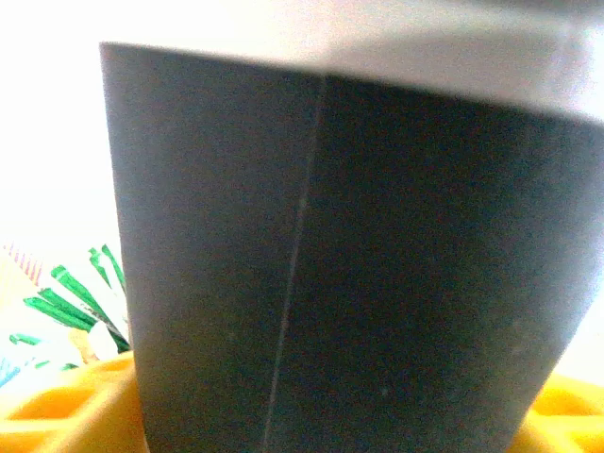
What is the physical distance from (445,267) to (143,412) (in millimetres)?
62

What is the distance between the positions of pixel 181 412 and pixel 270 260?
0.037 metres

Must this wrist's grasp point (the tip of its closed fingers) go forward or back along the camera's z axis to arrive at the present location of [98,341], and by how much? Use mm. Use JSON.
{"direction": "forward", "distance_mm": 191}

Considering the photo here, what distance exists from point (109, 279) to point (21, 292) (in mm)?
288

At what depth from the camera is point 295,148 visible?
0.136 feet

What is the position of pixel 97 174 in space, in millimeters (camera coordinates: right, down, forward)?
(-330, -89, 610)

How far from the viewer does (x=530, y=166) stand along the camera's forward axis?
3.9cm

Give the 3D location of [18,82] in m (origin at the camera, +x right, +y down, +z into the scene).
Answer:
(-0.375, -0.196, 0.494)

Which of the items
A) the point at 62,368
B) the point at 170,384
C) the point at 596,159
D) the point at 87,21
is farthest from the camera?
the point at 87,21

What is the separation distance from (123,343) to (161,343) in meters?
0.371

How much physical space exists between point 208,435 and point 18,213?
0.603 meters

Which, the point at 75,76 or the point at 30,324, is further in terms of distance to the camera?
the point at 75,76

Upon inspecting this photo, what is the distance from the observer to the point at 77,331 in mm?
268

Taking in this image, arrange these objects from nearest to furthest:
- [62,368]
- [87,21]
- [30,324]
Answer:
[62,368] < [30,324] < [87,21]

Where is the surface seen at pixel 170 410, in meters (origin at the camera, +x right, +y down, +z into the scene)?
(-0.022, 0.032, 0.065)

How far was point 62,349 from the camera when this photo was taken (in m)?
0.282

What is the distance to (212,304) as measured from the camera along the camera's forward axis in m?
0.053

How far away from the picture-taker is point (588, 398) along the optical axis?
64 mm

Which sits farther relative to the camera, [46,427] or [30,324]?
[30,324]

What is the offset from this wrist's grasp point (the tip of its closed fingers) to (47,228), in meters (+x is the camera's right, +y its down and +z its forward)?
(-0.382, -0.034, 0.469)

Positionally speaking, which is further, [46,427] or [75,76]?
[75,76]

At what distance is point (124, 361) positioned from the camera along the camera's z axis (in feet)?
0.269

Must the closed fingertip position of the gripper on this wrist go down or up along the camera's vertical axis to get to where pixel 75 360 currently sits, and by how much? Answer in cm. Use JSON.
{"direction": "down", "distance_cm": 6.8}

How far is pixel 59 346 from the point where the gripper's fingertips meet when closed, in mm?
270

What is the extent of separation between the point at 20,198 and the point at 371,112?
0.630 m

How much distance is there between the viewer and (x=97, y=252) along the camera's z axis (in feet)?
1.241

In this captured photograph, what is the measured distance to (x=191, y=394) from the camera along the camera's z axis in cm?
6.1
